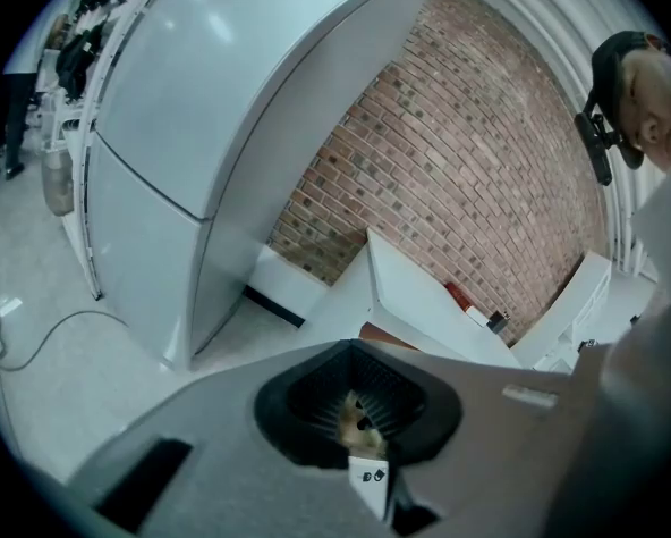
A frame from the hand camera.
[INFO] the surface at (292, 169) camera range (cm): 51.7
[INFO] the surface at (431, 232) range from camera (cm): 79.7
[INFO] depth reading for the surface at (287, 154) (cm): 38.8
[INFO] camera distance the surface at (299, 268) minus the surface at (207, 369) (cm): 36.7
